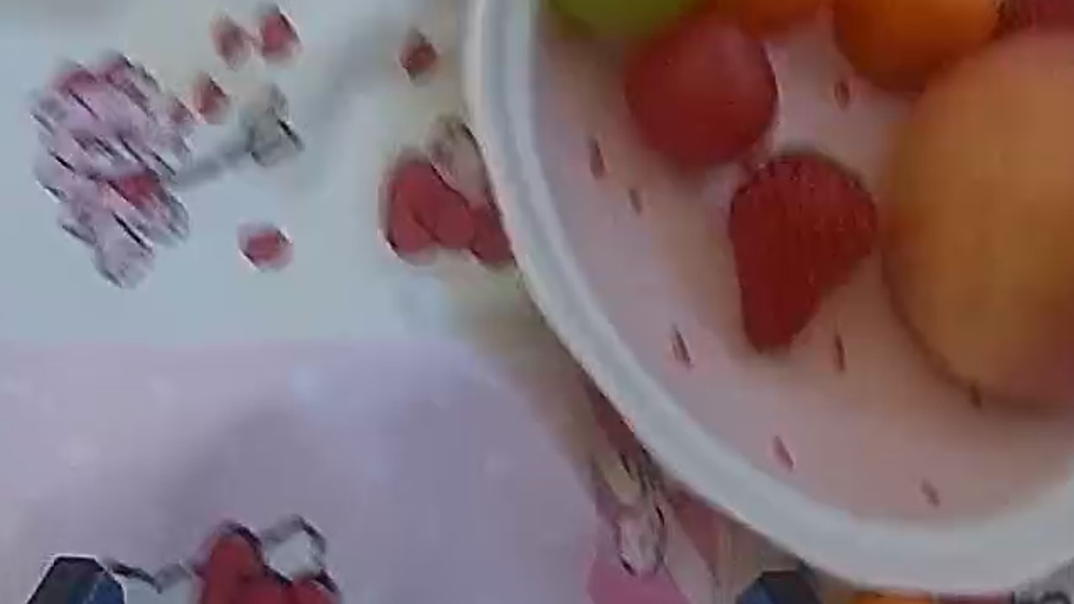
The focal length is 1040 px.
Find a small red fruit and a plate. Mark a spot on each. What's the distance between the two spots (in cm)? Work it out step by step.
Small red fruit: pixel (693, 80), depth ~ 20.2 cm
Plate: pixel (835, 444), depth ~ 20.5 cm
Offset across the image ~ 8.1 cm
Depth offset = 20.5 - 20.2 = 0.3 cm
Distance = sqrt(offset across the image**2 + depth offset**2) = sqrt(8.1**2 + 0.3**2) = 8.1 cm
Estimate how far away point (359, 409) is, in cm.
17.1
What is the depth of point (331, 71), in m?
0.201
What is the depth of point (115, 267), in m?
0.176
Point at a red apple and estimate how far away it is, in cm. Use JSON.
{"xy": [1051, 194], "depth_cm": 17.0}
